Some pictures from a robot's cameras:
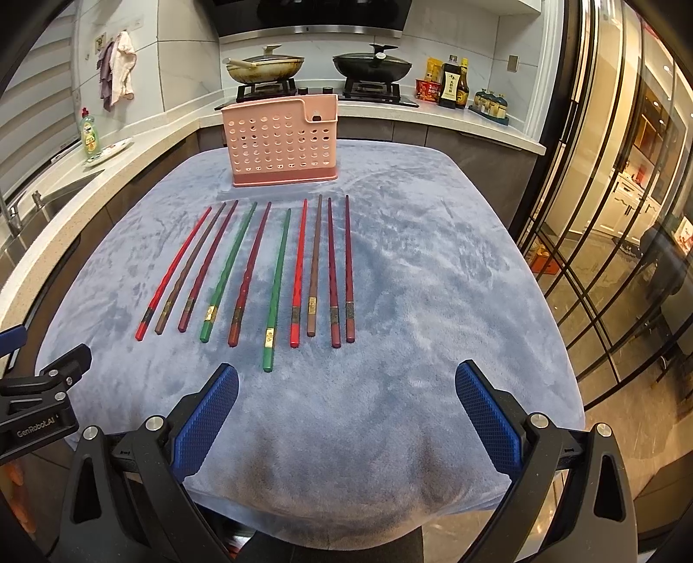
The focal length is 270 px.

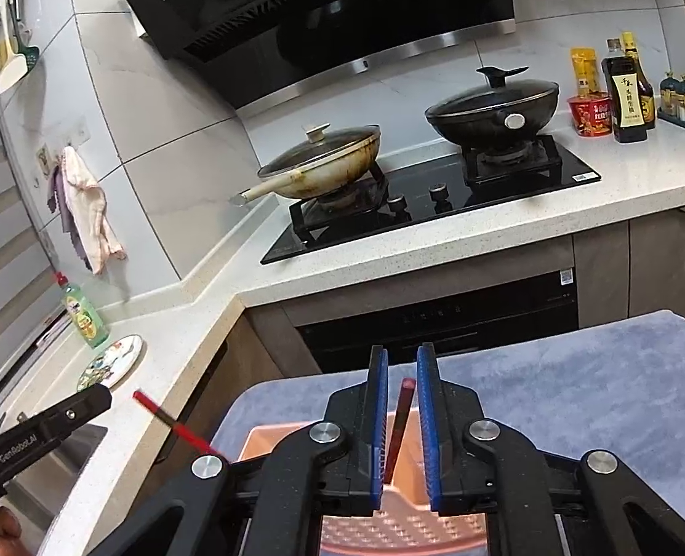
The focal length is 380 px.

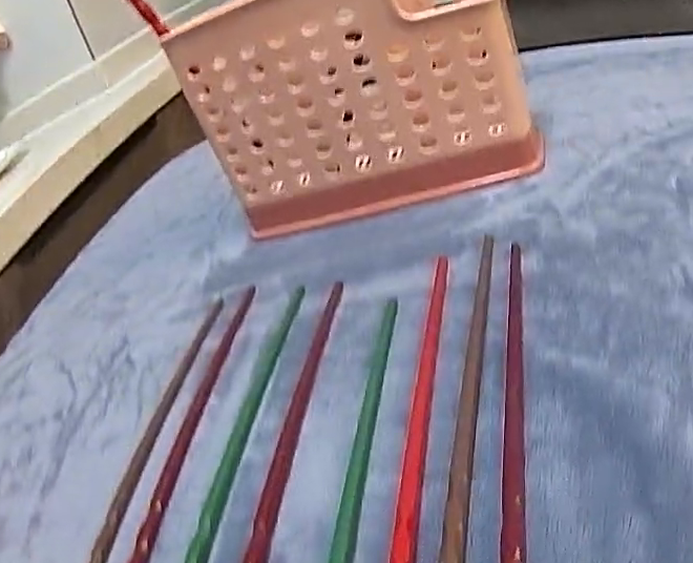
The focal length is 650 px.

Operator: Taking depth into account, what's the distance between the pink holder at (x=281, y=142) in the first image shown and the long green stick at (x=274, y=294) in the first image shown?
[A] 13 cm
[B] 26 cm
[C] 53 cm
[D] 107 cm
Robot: [B]
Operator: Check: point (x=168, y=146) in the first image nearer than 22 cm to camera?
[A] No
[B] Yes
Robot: [A]
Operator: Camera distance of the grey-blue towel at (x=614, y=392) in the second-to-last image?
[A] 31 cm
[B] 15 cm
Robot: [A]
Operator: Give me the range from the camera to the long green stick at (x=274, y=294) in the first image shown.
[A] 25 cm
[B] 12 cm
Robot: [A]
